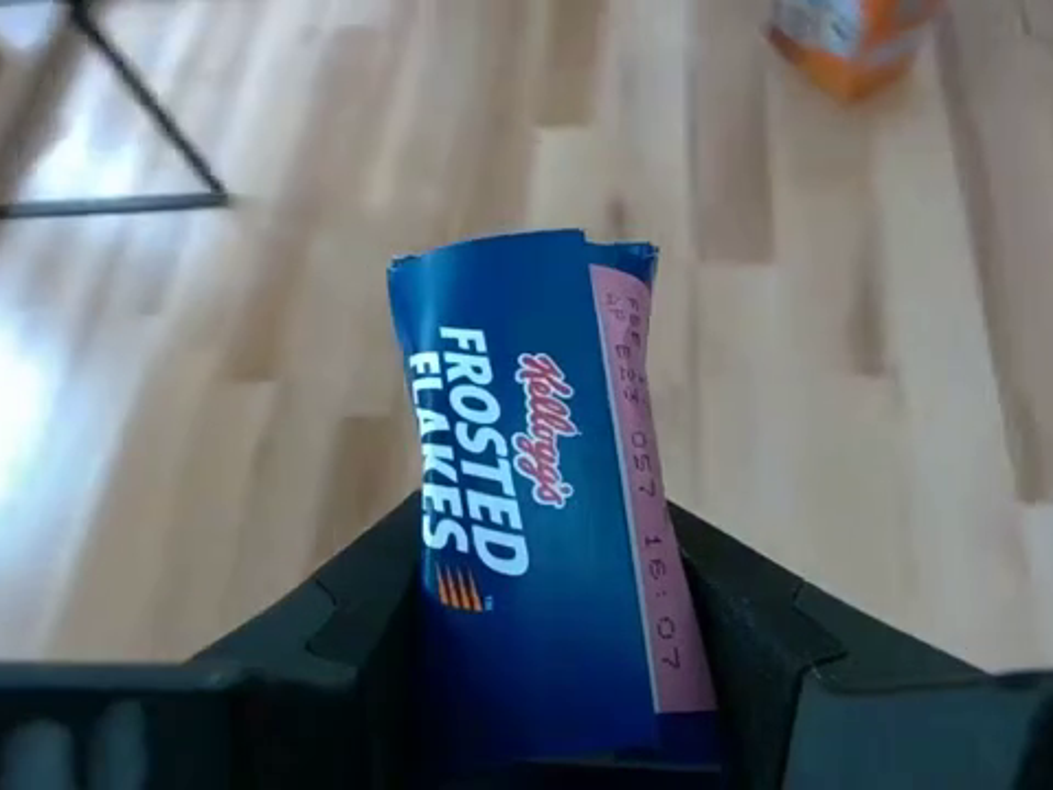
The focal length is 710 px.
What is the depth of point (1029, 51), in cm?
38.3
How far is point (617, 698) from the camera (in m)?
0.070
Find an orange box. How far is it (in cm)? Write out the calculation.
Position in the image: (852, 40)
Endpoints: (779, 50), (918, 50)
Size in pixels = 918 - 779 = 139 px
Real size: about 7.2 cm
Distance from the camera = focal length * real size / size in pixels = 710 * 7.2 / 139 = 36.8 cm
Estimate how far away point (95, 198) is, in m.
0.499
